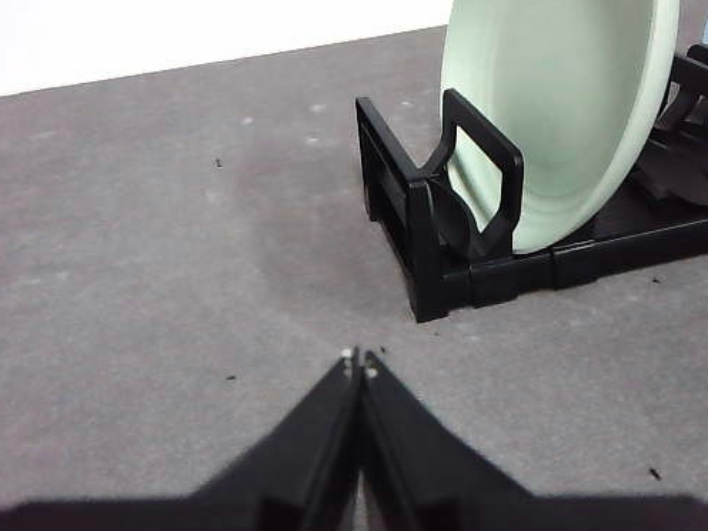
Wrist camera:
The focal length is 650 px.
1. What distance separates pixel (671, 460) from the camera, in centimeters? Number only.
24.7
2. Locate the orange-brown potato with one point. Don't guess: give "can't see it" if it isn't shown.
can't see it
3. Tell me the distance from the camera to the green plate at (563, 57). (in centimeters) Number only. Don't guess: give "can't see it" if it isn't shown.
33.1
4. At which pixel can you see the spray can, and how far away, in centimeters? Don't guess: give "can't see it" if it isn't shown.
can't see it
